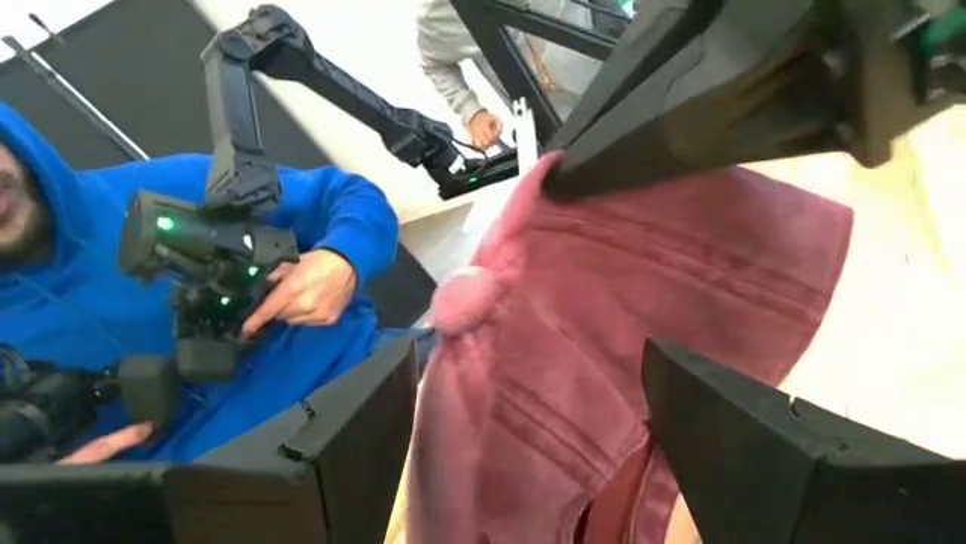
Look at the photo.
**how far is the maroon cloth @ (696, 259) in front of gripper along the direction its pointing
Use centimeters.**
Approx. 3.6 centimeters.

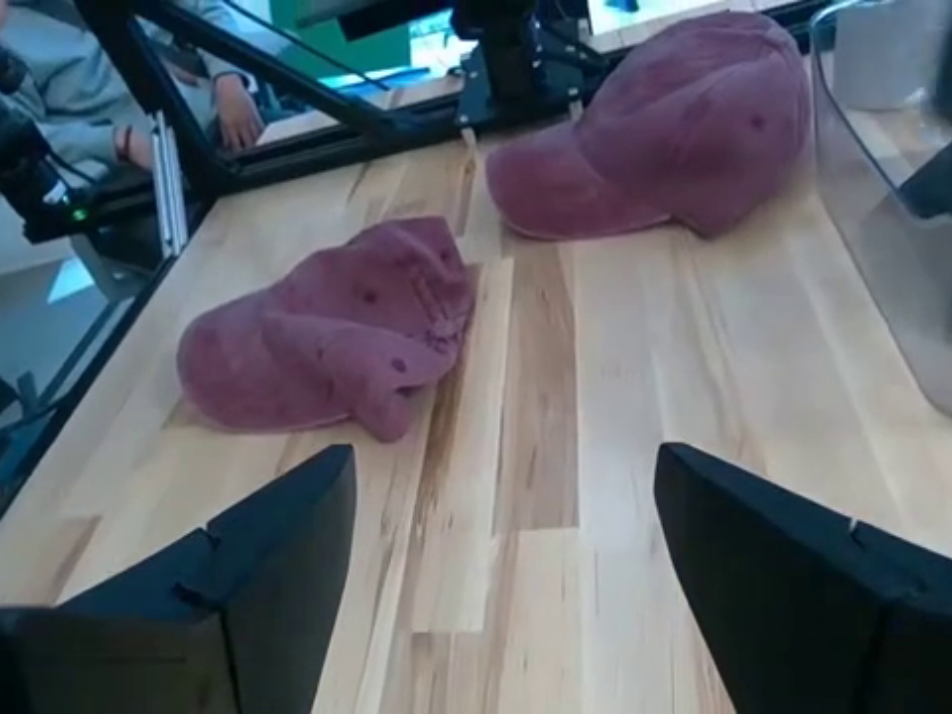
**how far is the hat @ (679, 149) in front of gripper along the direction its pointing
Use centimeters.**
Approx. 35.6 centimeters.

